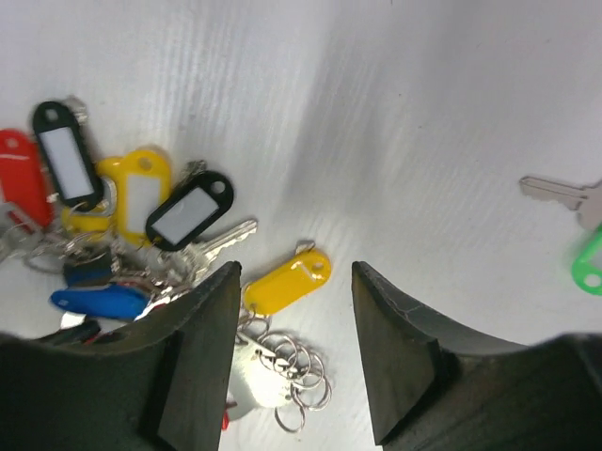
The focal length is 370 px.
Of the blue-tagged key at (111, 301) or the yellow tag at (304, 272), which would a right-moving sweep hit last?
the yellow tag
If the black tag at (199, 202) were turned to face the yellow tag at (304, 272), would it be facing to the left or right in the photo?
right
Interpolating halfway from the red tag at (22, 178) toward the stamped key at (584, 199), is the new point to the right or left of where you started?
right
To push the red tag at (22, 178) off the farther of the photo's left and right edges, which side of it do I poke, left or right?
left
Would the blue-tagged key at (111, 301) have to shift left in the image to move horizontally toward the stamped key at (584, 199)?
no
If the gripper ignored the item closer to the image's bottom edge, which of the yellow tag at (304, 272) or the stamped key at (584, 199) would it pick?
the stamped key
